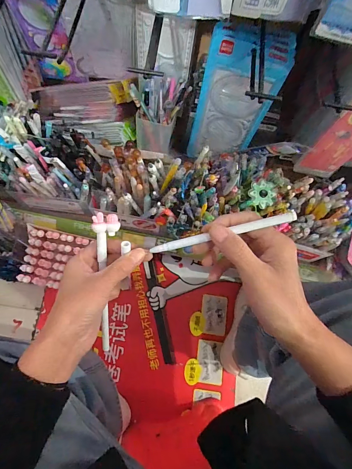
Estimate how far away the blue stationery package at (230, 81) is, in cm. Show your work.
Opposite edges: (255, 25), (227, 152)
Physical size ≈ 22.6 cm
Apparent size = sqrt((255 - 227)^2 + (152 - 25)^2) = 130 px
Focal length ≈ 280 px
Depth = focal length * physical size / apparent size = 280 * 22.6 / 130 = 48.7 cm
